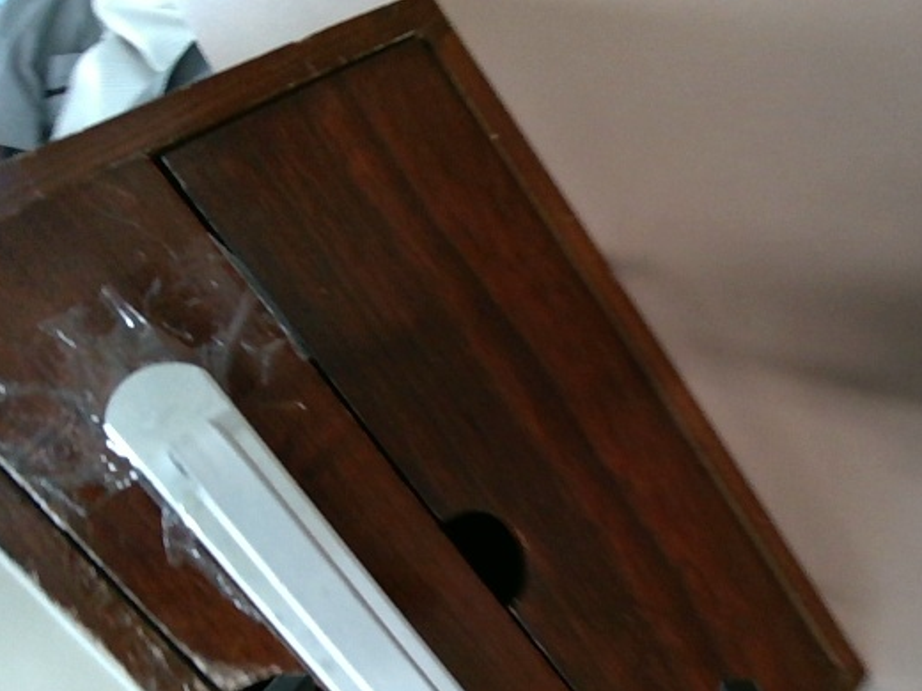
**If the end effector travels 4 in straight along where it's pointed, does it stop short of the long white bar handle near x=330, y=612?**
No

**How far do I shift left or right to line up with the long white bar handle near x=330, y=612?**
Left: 5.6 cm

